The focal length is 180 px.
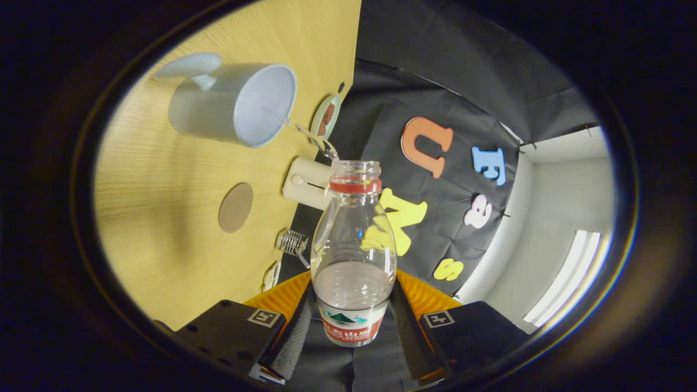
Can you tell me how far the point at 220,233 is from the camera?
0.236 m

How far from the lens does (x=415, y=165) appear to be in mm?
868

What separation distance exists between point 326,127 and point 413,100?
0.580 metres

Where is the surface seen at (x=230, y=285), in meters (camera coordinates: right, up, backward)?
(-0.282, -0.217, -0.292)

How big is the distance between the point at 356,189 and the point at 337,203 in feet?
0.051

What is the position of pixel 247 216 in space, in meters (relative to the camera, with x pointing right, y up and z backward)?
(-0.218, -0.033, -0.319)

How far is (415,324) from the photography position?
6.5cm

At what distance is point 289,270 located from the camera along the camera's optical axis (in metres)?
0.874

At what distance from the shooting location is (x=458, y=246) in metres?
1.037

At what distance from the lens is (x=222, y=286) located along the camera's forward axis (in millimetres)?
255

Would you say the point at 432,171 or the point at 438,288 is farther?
the point at 438,288

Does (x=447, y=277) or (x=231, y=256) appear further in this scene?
(x=447, y=277)

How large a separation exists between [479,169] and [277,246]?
1.235 meters

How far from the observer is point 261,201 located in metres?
0.363

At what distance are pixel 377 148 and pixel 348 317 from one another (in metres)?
0.827

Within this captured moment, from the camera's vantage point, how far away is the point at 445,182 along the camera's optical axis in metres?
0.919

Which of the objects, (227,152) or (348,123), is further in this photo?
(348,123)

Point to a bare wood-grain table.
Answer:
(163,218)
